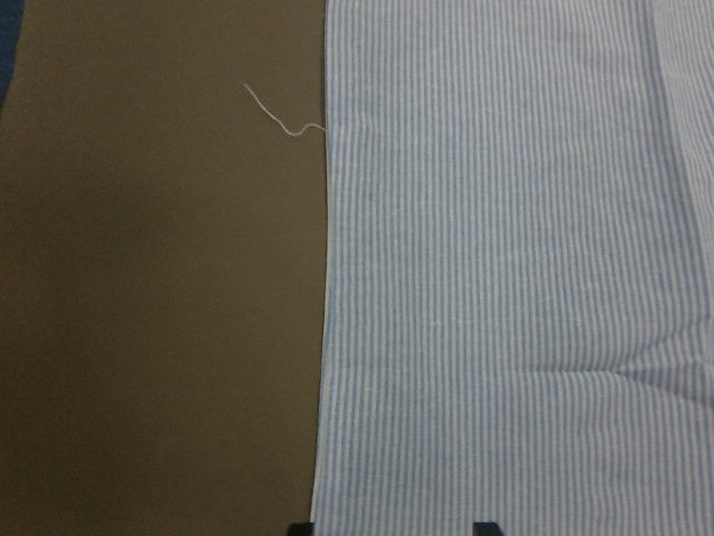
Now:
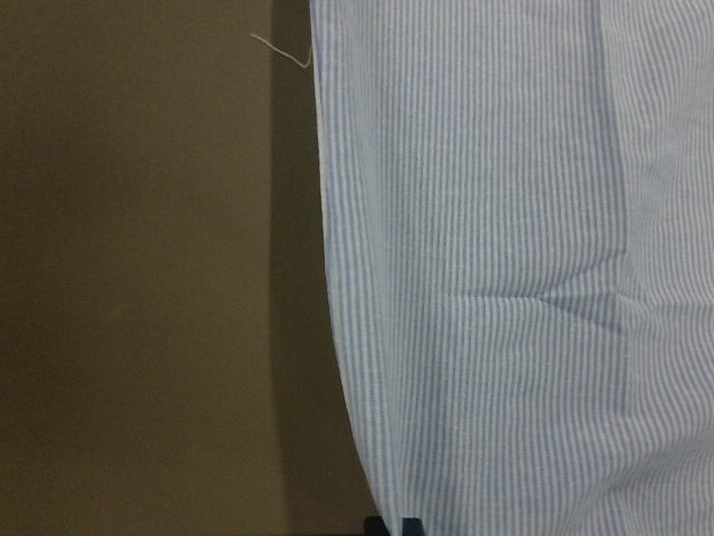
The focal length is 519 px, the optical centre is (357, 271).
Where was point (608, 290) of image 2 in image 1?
[694, 360]
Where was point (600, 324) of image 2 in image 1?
[690, 398]
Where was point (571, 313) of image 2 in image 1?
[655, 387]
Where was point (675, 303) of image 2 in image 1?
out of view
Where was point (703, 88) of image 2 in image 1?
out of view
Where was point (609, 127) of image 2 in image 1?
[678, 178]
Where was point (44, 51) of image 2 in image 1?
[78, 131]
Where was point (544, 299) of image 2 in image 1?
[622, 373]
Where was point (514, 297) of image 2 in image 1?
[588, 371]
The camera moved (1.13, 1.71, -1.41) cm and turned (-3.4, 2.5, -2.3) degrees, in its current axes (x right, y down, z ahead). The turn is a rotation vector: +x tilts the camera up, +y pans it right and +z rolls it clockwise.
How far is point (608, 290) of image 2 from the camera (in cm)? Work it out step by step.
In image 1: (694, 360)
Lens distortion: small
With the camera's turn undone = (694, 360) rotated by (3.4, -2.5, 2.3) degrees = (657, 339)
Shift in x = 657 - 608 = 49 px
Pixels from centre = 657 - 357 = 300 px
Depth = (focal length * move right - pixels from centre * move ahead) / shift = (519 * 1.13 - 300 * (-1.41)) / 49 = (586.47 - (-423)) / 49 = 1009.47 / 49 = 20.6 cm
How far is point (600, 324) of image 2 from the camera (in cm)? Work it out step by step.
In image 1: (690, 398)
Lens distortion: small
With the camera's turn undone = (690, 398) rotated by (3.4, -2.5, 2.3) degrees = (650, 375)
Shift in y = 375 - 324 = 51 px
Pixels from centre = 375 - 271 = 104 px
Depth = (focal length * move down - pixels from centre * move ahead) / shift = (519 * 1.71 - 104 * (-1.41)) / 51 = (887.49 - (-146.64)) / 51 = 1034.13 / 51 = 20.3 cm
